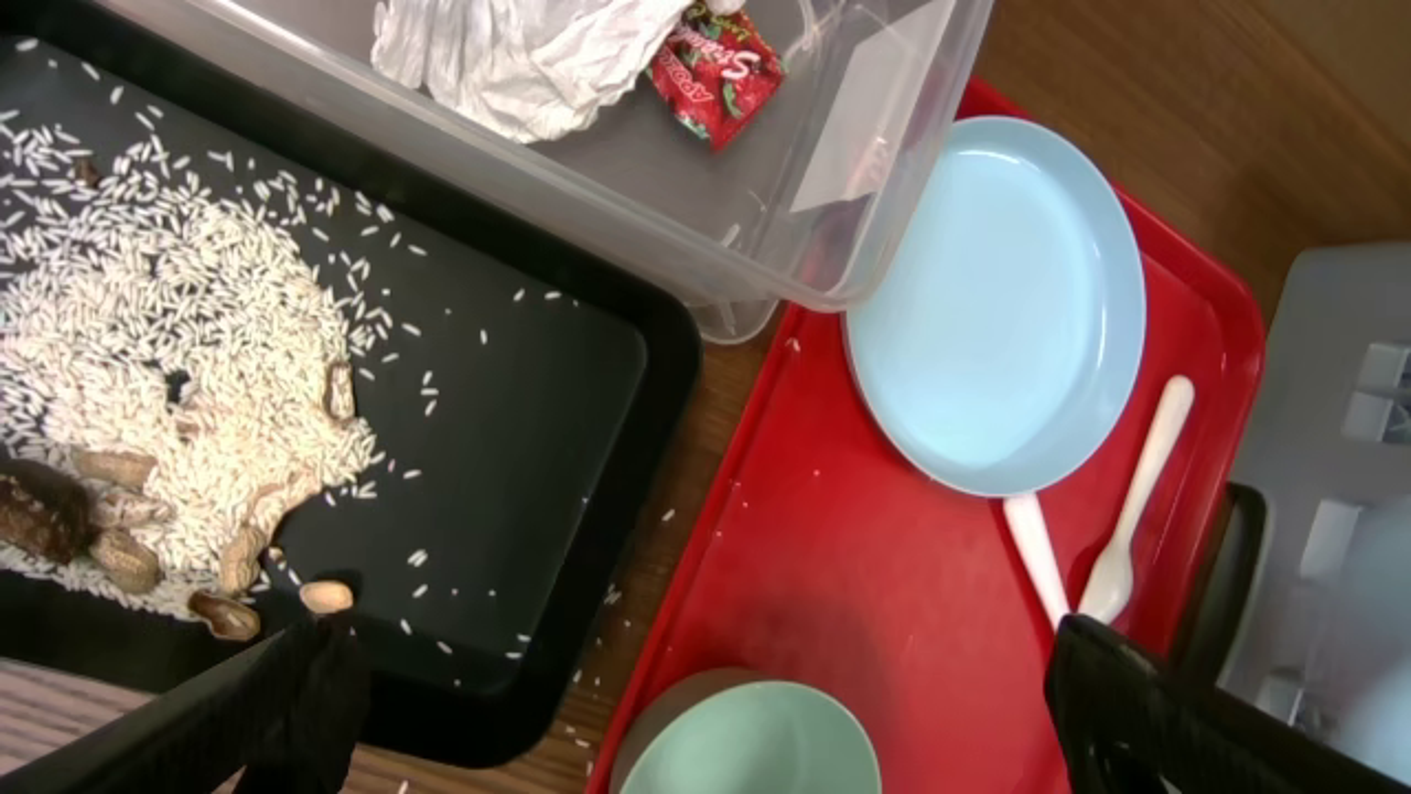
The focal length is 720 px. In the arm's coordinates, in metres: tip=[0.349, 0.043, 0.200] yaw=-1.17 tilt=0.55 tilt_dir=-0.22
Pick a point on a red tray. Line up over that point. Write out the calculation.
Red tray: at (849, 585)
Where the gripper would land: (534, 473)
Gap right in the picture ≈ 0.149 m
Gap up in the picture ≈ -0.060 m
Picture right, in the arm's axes = (cos(yaw), sin(yaw)) = (cos(-1.17), sin(-1.17)) = (0.390, -0.921)
Picture up, in the arm's axes = (-sin(yaw), cos(yaw)) = (0.921, 0.390)
Move = gap right * picture right + gap up * picture up = 0.149 * (0.390, -0.921) + (-0.060) * (0.921, 0.390) = (0.003, -0.161) m
New position = tip + move = (0.349, 0.043) + (0.003, -0.161) = (0.352, -0.118) m
Length of the move = sqrt(0.003^2 + (-0.161)^2) = 0.161 m
Lined up to begin with (within 0.02 m)? 0.161 >= 0.02, so no
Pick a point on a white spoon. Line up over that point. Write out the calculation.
White spoon: at (1110, 583)
Where the gripper would land: (534, 473)
Gap right in the picture ≈ 0.311 m
Gap up in the picture ≈ -0.072 m
Picture right, in the arm's axes = (cos(yaw), sin(yaw)) = (cos(-1.17), sin(-1.17)) = (0.390, -0.921)
Picture up, in the arm's axes = (-sin(yaw), cos(yaw)) = (0.921, 0.390)
Move = gap right * picture right + gap up * picture up = 0.311 * (0.390, -0.921) + (-0.072) * (0.921, 0.390) = (0.055, -0.315) m
New position = tip + move = (0.349, 0.043) + (0.055, -0.315) = (0.404, -0.272) m
Length of the move = sqrt(0.055^2 + (-0.315)^2) = 0.320 m
Lined up to begin with (within 0.02 m)? 0.320 >= 0.02, so no
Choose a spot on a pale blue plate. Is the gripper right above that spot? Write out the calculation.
Pale blue plate: at (997, 331)
Where the gripper would land: (534, 473)
Gap right in the picture ≈ 0.234 m
Gap up in the picture ≈ 0.065 m
Picture right, in the arm's axes = (cos(yaw), sin(yaw)) = (cos(-1.17), sin(-1.17)) = (0.390, -0.921)
Picture up, in the arm's axes = (-sin(yaw), cos(yaw)) = (0.921, 0.390)
Move = gap right * picture right + gap up * picture up = 0.234 * (0.390, -0.921) + 0.065 * (0.921, 0.390) = (0.151, -0.190) m
New position = tip + move = (0.349, 0.043) + (0.151, -0.190) = (0.500, -0.147) m
Length of the move = sqrt(0.151^2 + (-0.190)^2) = 0.243 m
Lined up (within 0.02 m)? 0.243 >= 0.02, so no
